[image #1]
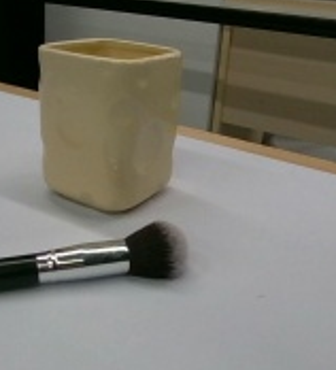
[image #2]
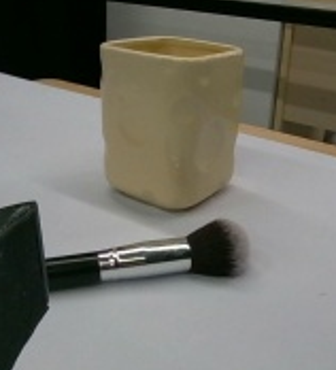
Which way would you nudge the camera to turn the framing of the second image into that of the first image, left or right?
right
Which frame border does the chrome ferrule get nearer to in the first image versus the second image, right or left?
left
